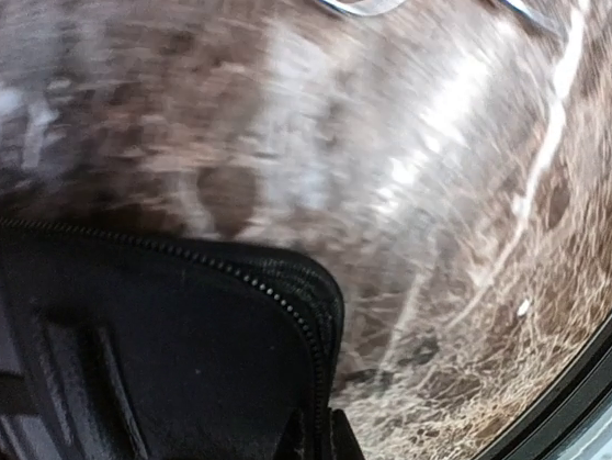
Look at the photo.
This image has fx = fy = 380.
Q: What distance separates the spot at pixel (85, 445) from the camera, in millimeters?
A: The z-distance from the camera to the spot at pixel (85, 445) is 96 millimeters.
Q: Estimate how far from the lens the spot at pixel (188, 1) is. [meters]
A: The z-distance from the camera to the spot at pixel (188, 1) is 0.065 meters.
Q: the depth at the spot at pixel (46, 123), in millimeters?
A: The spot at pixel (46, 123) is at a depth of 71 millimeters.
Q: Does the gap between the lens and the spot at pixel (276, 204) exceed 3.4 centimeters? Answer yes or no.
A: yes
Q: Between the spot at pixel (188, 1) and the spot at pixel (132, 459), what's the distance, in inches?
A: A straight line from the spot at pixel (188, 1) to the spot at pixel (132, 459) would be 5.1 inches long.
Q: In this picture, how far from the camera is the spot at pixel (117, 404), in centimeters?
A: The spot at pixel (117, 404) sits 9.0 centimeters from the camera.
